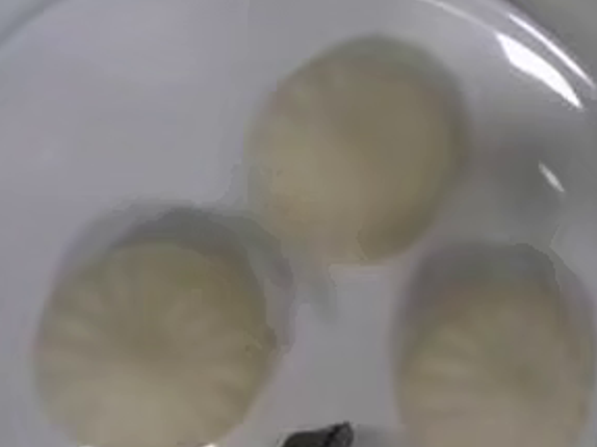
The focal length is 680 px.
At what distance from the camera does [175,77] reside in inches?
10.91

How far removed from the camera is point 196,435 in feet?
0.894

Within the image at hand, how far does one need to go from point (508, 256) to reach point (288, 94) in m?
0.108

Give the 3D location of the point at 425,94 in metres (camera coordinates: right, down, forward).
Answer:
(0.051, -0.051, 0.271)

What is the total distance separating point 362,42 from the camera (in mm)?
271

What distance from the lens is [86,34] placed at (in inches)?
10.76

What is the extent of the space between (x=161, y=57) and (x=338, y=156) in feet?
0.243

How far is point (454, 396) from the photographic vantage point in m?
0.263

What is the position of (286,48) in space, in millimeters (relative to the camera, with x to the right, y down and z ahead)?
(-3, -67, 274)

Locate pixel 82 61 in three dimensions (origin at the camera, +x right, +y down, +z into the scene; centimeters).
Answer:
(-7.5, -5.8, 27.5)

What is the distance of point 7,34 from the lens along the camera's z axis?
29.5cm

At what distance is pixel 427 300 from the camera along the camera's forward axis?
0.271m

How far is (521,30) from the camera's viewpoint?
0.262m

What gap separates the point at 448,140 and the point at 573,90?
2.13 inches

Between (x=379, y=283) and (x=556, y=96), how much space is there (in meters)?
0.102

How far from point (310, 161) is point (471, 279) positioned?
0.079 meters

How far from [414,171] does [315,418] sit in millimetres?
107

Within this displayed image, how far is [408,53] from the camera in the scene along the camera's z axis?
0.882 feet
